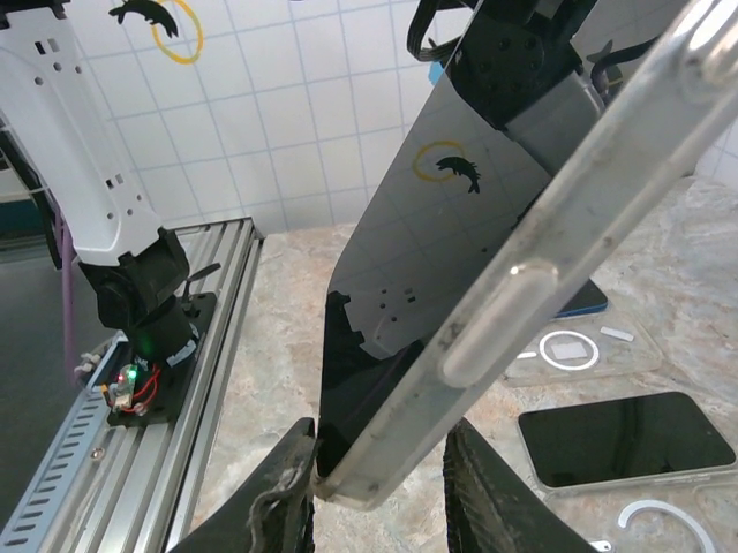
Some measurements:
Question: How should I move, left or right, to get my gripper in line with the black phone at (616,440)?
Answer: Right.

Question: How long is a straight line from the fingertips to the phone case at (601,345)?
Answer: 416 millimetres.

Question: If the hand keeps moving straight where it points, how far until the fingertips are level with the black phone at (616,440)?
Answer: 193 millimetres.

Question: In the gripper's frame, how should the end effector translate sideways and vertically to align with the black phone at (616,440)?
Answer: Right by 187 millimetres and down by 197 millimetres.

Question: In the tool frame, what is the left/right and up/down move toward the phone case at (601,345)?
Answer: Right by 220 millimetres and down by 182 millimetres.

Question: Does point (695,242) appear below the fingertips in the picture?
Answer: No.

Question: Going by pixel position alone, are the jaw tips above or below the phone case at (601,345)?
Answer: Below.

